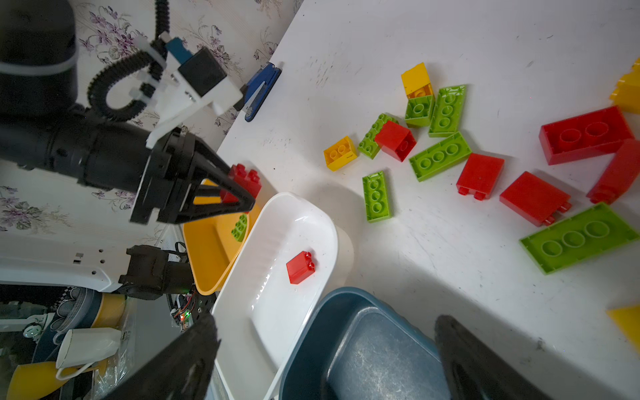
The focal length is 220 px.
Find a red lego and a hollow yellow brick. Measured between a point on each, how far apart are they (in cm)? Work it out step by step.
Red lego: at (532, 196), depth: about 20.7 cm
Hollow yellow brick: at (416, 81), depth: about 30.2 cm
Offset in the image plane: about 16.0 cm
Depth offset = 30.2 - 20.7 = 9.5 cm
Distance = sqrt(offset in the image plane^2 + depth offset^2) = sqrt(16.0^2 + 9.5^2) = 18.6 cm
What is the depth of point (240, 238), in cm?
45.9
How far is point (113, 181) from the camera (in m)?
0.190
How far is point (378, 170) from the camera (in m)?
0.330
